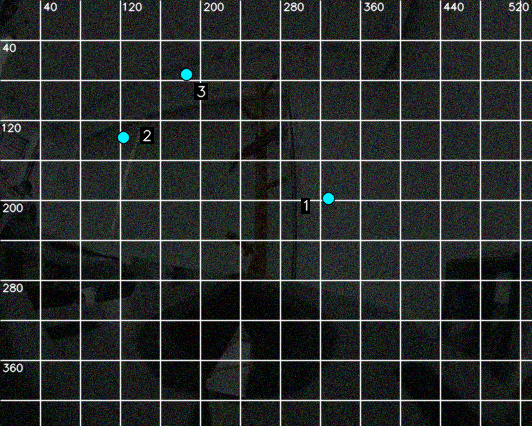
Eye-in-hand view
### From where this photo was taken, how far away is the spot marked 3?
123 centimetres from the camera.

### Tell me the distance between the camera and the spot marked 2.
It's roughly 149 centimetres from the lens.

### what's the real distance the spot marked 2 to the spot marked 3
They're about 117 centimetres apart.

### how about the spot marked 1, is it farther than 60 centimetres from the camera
yes

